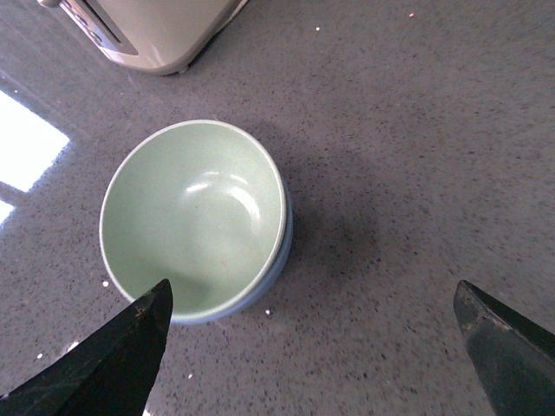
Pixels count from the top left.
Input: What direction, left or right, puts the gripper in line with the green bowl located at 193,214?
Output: Left.
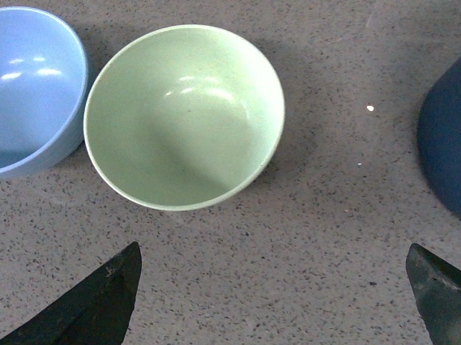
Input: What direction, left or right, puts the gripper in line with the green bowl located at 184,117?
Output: Left.
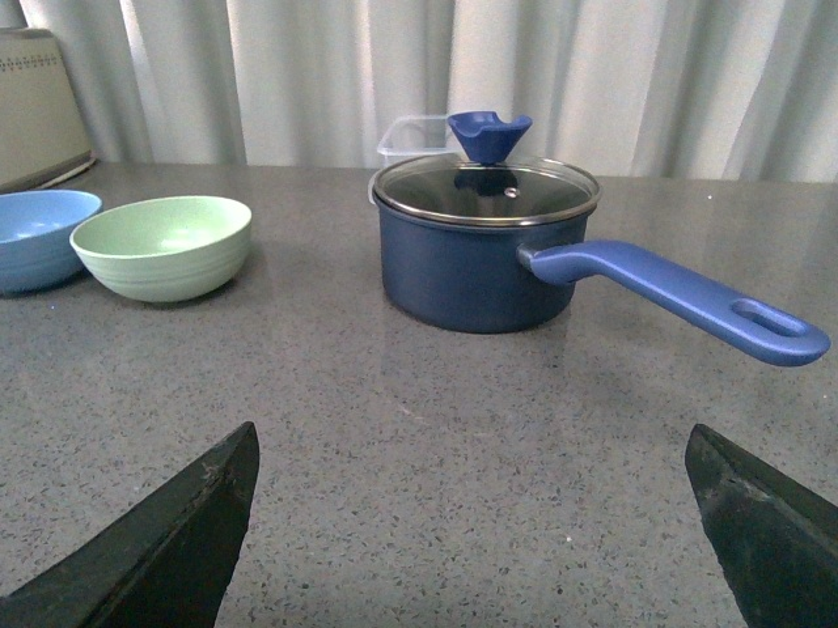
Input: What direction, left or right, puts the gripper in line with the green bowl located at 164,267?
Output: Left.
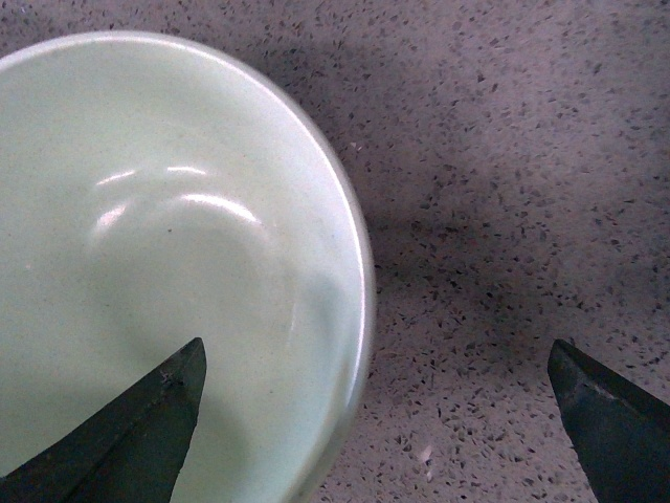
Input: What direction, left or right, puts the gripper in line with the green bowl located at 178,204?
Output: Left.
